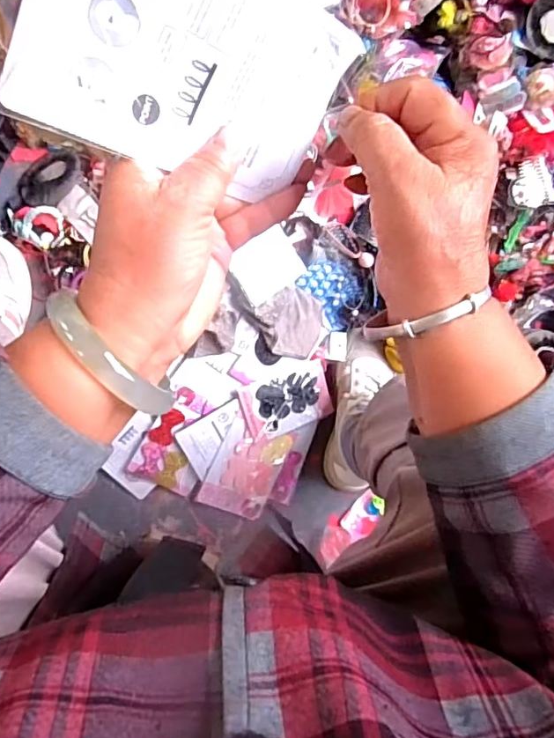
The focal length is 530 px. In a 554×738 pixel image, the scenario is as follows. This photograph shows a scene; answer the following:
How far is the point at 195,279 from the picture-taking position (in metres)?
0.235

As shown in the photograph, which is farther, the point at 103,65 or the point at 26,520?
the point at 26,520

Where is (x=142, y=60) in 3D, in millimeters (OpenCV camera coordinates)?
(-58, -132, 218)

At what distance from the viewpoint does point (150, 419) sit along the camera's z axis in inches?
29.06

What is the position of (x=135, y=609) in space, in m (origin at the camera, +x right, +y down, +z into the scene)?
(-0.068, 0.115, 0.264)

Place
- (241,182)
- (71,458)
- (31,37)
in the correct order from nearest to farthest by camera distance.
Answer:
1. (31,37)
2. (71,458)
3. (241,182)

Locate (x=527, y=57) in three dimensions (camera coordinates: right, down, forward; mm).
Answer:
(351, -438, 724)

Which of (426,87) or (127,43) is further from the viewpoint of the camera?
(426,87)

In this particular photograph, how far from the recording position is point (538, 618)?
26.7 centimetres

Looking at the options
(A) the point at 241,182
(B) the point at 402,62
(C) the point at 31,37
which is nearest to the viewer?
(C) the point at 31,37

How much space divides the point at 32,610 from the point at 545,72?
83.9 cm

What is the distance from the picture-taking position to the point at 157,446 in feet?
2.412

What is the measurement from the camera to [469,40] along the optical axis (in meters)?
0.719

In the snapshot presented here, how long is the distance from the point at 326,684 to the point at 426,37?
0.773 meters

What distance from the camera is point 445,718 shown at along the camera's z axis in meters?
0.246

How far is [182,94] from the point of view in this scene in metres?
0.235

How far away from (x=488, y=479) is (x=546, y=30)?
28.75 inches

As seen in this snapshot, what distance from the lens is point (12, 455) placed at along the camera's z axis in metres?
0.220

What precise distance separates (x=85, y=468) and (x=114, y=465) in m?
0.522

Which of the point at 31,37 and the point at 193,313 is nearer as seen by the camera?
the point at 31,37

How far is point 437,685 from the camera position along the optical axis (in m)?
0.260

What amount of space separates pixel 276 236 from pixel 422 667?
22.33 inches

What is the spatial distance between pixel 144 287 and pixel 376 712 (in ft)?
0.618
